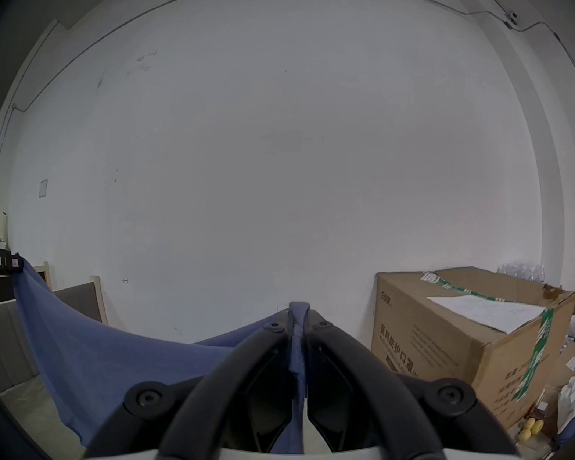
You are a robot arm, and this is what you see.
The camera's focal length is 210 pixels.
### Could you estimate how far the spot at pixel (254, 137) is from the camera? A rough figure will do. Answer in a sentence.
It's roughly 33 inches from the lens.

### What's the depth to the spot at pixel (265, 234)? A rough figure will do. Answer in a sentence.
It's 33 inches away.

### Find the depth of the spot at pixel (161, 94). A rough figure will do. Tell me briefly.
Around 34 inches.

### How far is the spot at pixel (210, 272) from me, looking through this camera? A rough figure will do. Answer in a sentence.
I'd estimate 34 inches.

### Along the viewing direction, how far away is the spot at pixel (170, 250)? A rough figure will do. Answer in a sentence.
The camera is 35 inches from the spot at pixel (170, 250).

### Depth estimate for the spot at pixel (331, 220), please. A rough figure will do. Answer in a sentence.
It's roughly 33 inches from the lens.

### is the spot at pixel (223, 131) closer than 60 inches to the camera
yes

